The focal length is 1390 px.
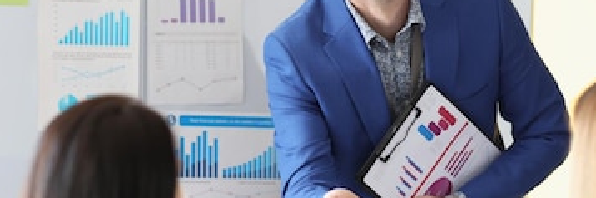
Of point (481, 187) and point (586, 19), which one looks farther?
point (586, 19)

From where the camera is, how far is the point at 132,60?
11.6 ft

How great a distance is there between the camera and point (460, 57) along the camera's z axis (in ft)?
10.1

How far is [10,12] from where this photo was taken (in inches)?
135

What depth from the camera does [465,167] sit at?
3058 mm

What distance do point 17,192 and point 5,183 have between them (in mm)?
39

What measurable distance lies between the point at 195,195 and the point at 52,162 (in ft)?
6.37

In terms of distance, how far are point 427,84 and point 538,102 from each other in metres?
0.28

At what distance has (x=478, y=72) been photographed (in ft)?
10.2

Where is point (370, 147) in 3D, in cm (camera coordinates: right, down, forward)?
(16, 11, 305)

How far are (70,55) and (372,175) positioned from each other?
0.93 m

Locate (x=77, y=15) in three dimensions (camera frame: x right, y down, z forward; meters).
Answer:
(-0.55, -0.21, 3.48)

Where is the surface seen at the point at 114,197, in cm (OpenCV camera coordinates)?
(-22, 12, 165)

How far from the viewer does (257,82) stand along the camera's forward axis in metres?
3.64

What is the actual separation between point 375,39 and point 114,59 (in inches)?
30.9

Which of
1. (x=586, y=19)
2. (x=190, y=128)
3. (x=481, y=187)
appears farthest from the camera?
(x=586, y=19)

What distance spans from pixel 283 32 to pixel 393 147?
1.25ft

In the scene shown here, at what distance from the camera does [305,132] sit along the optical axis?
300 centimetres

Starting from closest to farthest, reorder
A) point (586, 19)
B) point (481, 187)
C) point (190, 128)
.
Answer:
1. point (481, 187)
2. point (190, 128)
3. point (586, 19)

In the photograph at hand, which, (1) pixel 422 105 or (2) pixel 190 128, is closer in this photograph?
(1) pixel 422 105

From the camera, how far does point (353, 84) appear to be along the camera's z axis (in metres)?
3.02

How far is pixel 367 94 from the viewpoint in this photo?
302 centimetres
